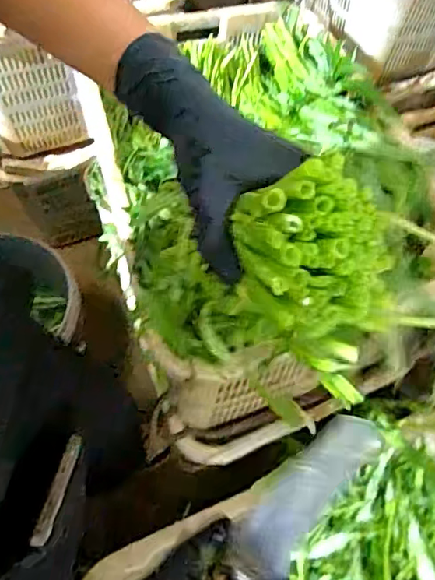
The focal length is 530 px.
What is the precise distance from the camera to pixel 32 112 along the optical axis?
107.0 centimetres

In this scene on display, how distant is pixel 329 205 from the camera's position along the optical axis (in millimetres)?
225

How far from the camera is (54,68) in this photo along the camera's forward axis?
98.9 centimetres

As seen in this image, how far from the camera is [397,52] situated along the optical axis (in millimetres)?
1055

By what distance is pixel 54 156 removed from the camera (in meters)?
1.199

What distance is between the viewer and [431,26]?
0.992m

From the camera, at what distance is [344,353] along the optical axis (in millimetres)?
249
